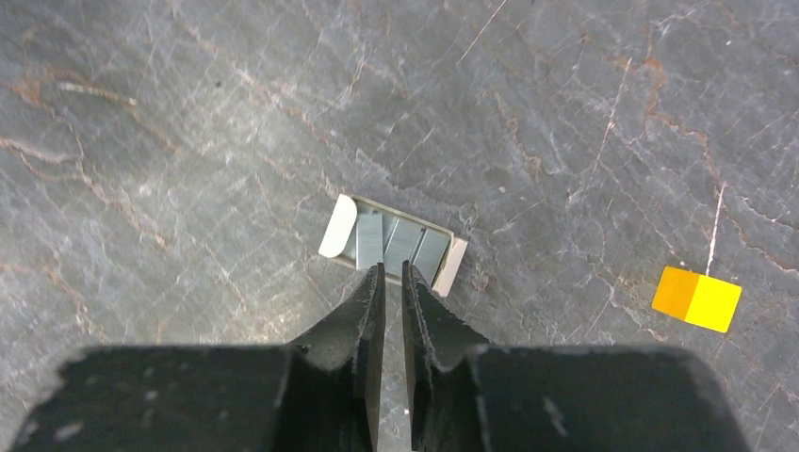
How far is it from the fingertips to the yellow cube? The fingertips are 16.2cm from the yellow cube.
